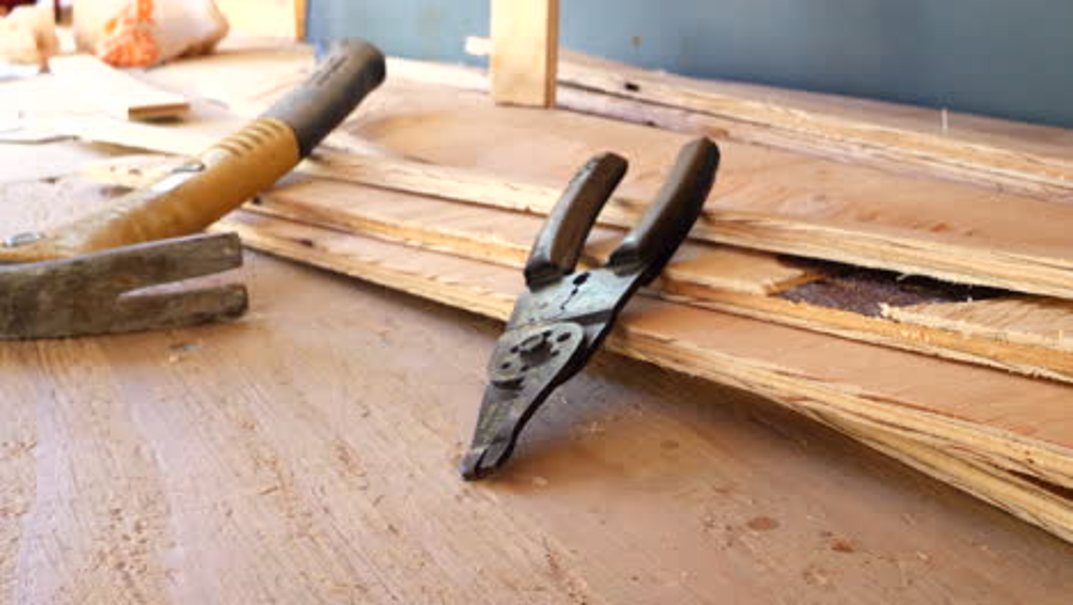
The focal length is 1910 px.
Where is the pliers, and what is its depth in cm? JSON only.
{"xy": [578, 296], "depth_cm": 81.0}
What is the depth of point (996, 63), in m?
1.156
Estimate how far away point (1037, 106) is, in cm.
114.6
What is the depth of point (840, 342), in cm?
78.8
